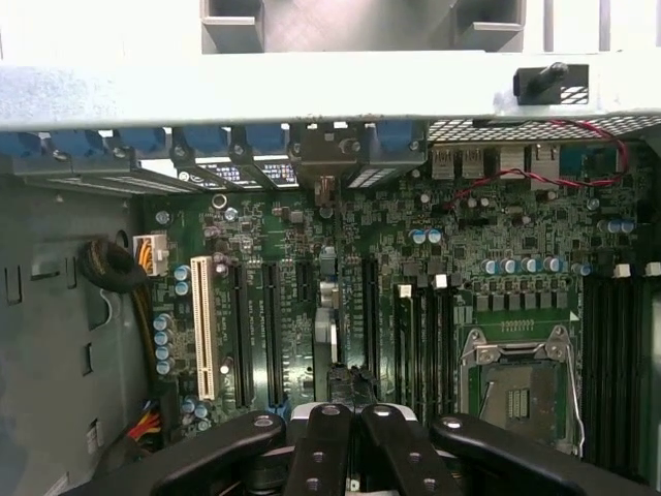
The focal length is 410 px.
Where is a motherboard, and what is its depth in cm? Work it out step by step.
Position in the image: (432, 283)
Endpoints: (155, 310), (585, 299)
Size in pixels = √((585 − 155)² + (310 − 299)²) = 430 px
Physical size ≈ 27.4 cm
Distance = focal length × physical size ÷ size in pixels = 410 × 27.4 ÷ 430 = 26.1 cm
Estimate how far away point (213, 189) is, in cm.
24.3
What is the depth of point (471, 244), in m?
0.26
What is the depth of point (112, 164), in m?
0.14
